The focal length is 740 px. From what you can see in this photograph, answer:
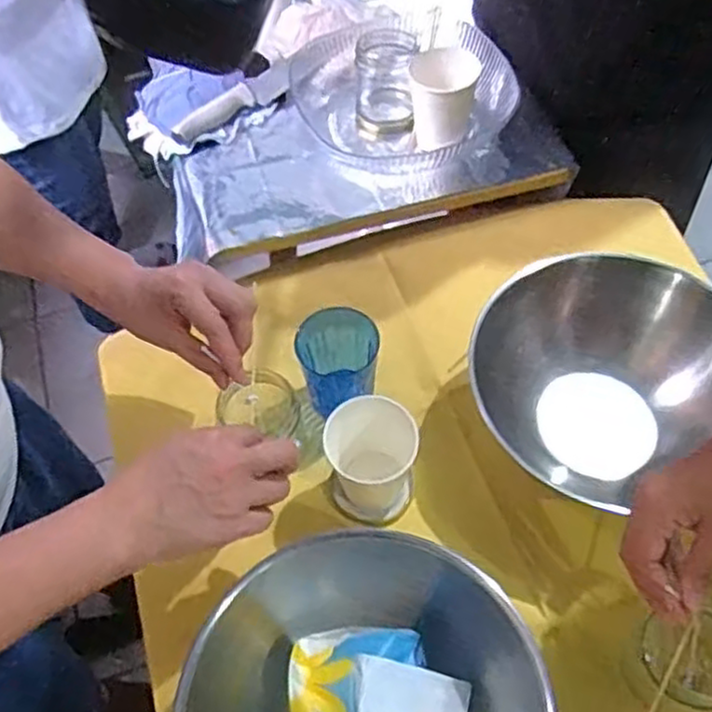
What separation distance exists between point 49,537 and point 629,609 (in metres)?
0.416

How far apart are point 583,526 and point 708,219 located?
4.601 feet

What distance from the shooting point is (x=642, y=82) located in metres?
0.924

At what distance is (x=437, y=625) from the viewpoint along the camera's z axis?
0.557 meters

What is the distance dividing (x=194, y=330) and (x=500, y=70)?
17.51 inches

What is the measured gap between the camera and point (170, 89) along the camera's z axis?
2.922 ft

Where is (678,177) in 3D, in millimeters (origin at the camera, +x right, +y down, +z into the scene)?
(409, -226, 935)

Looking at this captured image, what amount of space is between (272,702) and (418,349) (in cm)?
33.6

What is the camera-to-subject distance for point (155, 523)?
1.563 ft

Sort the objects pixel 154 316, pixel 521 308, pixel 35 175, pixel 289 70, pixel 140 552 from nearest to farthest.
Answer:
pixel 140 552 → pixel 154 316 → pixel 521 308 → pixel 289 70 → pixel 35 175

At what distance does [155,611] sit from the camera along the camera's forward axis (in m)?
0.588

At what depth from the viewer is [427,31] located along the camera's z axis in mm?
849

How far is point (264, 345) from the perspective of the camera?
72.5cm

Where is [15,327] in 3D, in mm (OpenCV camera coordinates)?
(-714, -60, 1547)

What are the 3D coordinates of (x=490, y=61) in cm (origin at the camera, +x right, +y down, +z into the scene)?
(14.6, -31.8, 79.9)

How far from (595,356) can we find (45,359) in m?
1.267

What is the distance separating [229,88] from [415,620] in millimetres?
619

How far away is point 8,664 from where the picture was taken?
1052 mm

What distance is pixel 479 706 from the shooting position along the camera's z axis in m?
0.520

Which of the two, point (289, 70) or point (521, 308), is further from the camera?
point (289, 70)

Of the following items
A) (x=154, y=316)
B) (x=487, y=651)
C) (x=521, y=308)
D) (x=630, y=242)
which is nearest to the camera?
(x=487, y=651)

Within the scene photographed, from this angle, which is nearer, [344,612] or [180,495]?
[180,495]

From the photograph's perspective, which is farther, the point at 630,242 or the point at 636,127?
the point at 636,127
